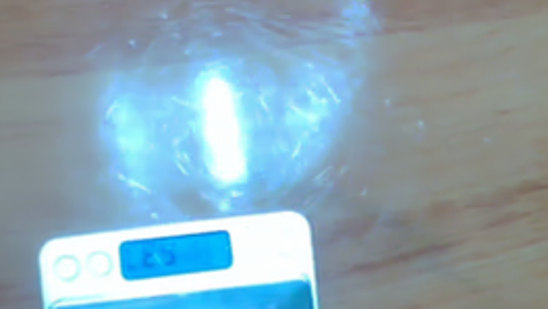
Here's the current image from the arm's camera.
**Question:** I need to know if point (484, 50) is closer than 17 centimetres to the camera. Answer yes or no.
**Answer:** no

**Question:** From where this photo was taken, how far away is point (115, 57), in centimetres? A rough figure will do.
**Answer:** about 38 centimetres

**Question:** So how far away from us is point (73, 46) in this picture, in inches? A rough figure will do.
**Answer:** about 15 inches

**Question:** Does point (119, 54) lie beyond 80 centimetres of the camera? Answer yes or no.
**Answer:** no

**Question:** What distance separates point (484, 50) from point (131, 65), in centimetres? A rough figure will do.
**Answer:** about 14 centimetres

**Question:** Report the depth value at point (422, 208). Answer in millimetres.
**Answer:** about 376 millimetres

